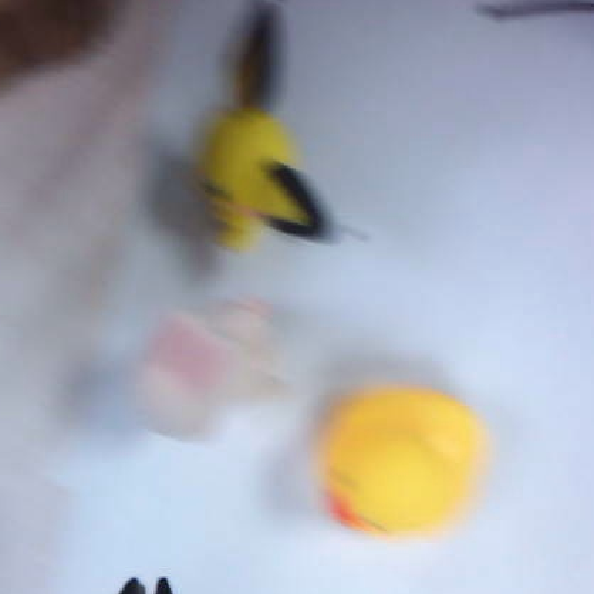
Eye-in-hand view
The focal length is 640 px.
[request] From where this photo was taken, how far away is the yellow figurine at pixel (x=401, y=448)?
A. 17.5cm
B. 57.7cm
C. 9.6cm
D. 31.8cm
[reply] A
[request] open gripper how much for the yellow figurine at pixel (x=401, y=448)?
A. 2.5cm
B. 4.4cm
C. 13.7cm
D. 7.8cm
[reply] B
